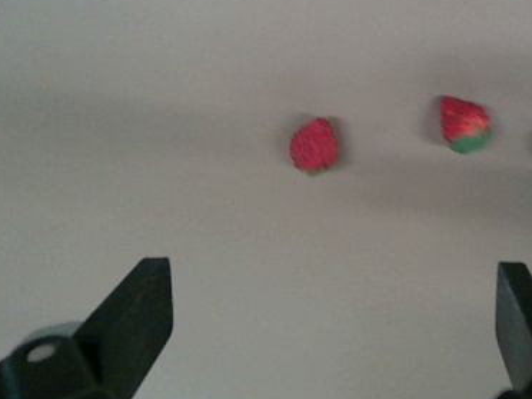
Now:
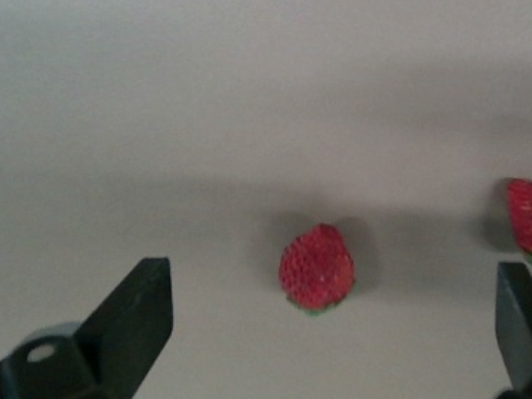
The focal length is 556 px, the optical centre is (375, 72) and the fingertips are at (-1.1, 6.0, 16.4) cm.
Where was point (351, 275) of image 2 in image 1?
[336, 151]
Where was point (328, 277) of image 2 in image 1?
[321, 149]
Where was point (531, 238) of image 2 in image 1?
[452, 131]
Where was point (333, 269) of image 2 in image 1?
[325, 145]
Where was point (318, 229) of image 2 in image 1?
[316, 121]
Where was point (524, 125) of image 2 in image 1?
[454, 61]
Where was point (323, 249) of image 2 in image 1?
[319, 132]
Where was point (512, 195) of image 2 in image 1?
[443, 105]
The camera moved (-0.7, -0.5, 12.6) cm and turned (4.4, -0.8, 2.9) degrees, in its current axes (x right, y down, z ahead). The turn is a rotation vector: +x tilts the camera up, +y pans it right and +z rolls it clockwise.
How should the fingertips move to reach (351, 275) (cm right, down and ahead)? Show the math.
Match in image 1: (336, 151)
Lens distortion: small
Corrected for the turn = (336, 151) rotated by (-4.4, 0.8, -2.9) degrees = (348, 197)
Disparity in y = 197 - 275 = -78 px
Pixels from centre = 197 - 72 = 125 px
Depth = (focal length * move down - pixels from centre * move ahead) / disparity = (556 * (-0.5) - 125 * 12.6) / (-78) = (-278 - 1575) / (-78) = -1853 / (-78) = 23.8 cm
Right of the camera = (x - centre x) * depth / focal length = (351 - 375) * 23.8 / 556 = -1.0 cm
Down from the camera = (y - centre y) * depth / focal length = (275 - 72) * 23.8 / 556 = 8.7 cm
Offset = (right, down, depth) - fingertips = (-1.0, 8.7, 23.8) - (-1.1, 6.0, 16.4) = (0.1, 2.7, 7.4) cm
Is that point where the fingertips would close? no
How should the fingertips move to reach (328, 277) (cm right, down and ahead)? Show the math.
Match in image 1: (321, 149)
Lens distortion: small
Corrected for the turn = (321, 149) rotated by (-4.4, 0.8, -2.9) degrees = (333, 195)
Disparity in y = 195 - 277 = -82 px
Pixels from centre = 195 - 72 = 123 px
Depth = (focal length * move down - pixels from centre * move ahead) / disparity = (556 * (-0.5) - 123 * 12.6) / (-82) = (-278 - 1549.8) / (-82) = -1827.8 / (-82) = 22.3 cm
Right of the camera = (x - centre x) * depth / focal length = (328 - 375) * 22.3 / 556 = -1.9 cm
Down from the camera = (y - centre y) * depth / focal length = (277 - 72) * 22.3 / 556 = 8.2 cm
Offset = (right, down, depth) - fingertips = (-1.9, 8.2, 22.3) - (-1.1, 6.0, 16.4) = (-0.8, 2.2, 5.9) cm
Is that point where the fingertips would close? no
